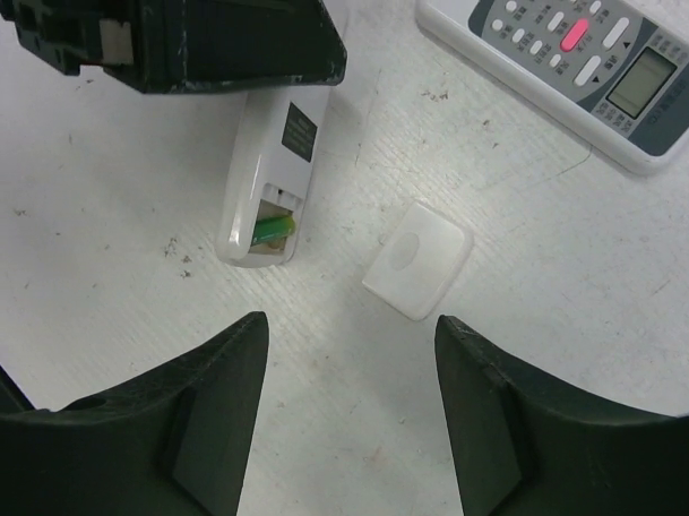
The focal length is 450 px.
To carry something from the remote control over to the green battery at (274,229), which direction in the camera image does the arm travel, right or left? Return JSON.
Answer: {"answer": "left"}
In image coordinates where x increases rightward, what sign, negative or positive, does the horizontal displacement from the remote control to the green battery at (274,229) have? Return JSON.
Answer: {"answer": "negative"}
